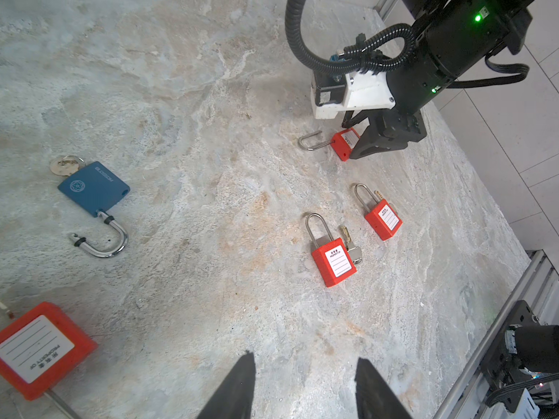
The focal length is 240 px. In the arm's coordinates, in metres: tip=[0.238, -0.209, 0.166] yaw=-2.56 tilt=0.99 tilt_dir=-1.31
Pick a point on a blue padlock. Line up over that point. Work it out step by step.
Blue padlock: at (94, 189)
Going straight down, the gripper lands at: (225, 361)
Gap right in the image ≈ -0.132 m
Gap up in the image ≈ 0.129 m
Image right, in the arm's axes = (cos(yaw), sin(yaw)) = (cos(-2.56), sin(-2.56)) = (-0.836, -0.549)
Image up, in the arm's axes = (-sin(yaw), cos(yaw)) = (0.549, -0.836)
Move = gap right · image right + gap up · image up = -0.132 · (-0.836, -0.549) + 0.129 · (0.549, -0.836) = (0.181, -0.035) m
New position = tip + move = (0.238, -0.209) + (0.181, -0.035) = (0.419, -0.244) m
Distance to move = √(0.181² + (-0.035)²) = 0.184 m
Already lined up (within 0.02 m)? 0.184 ≥ 0.02, so no
